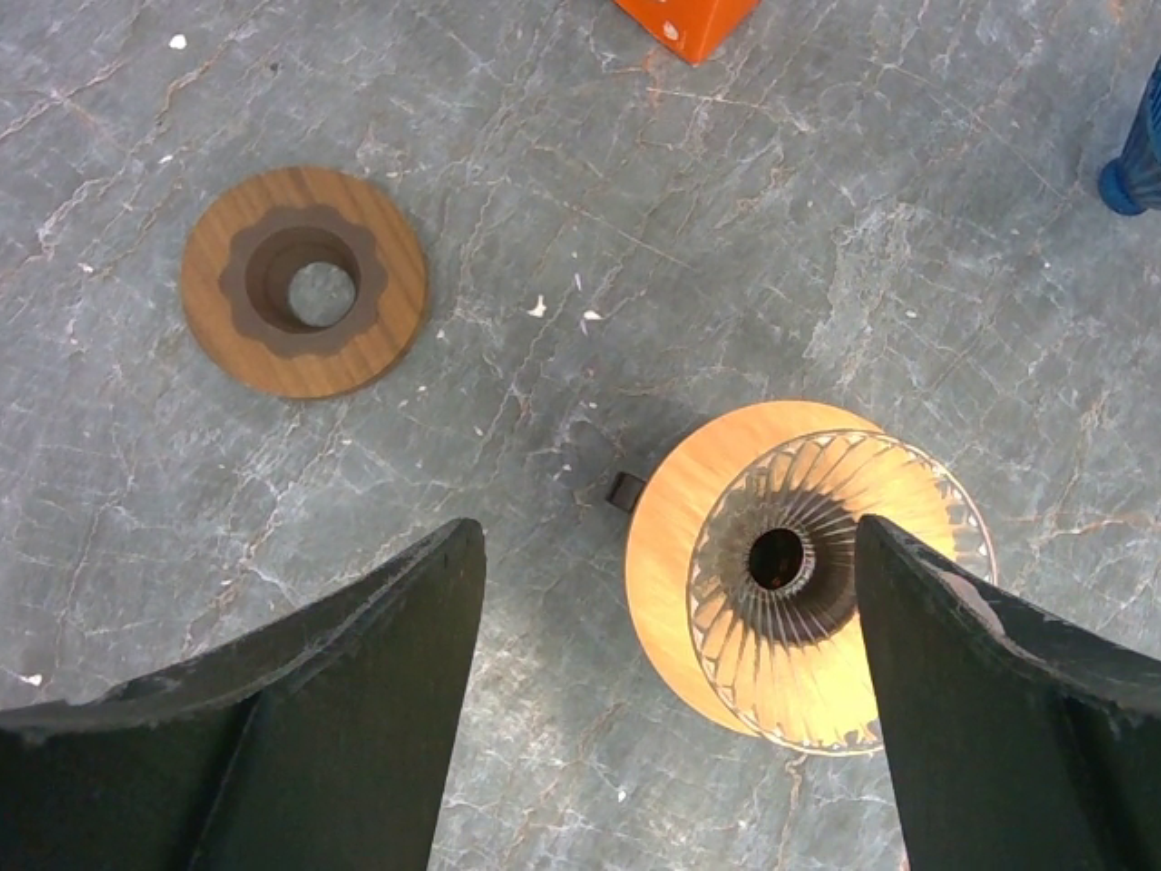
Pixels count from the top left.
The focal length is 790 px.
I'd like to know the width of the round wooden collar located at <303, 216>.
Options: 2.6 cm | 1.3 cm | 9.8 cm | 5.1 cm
9.8 cm
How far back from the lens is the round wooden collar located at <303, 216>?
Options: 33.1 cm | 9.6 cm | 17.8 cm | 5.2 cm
33.1 cm
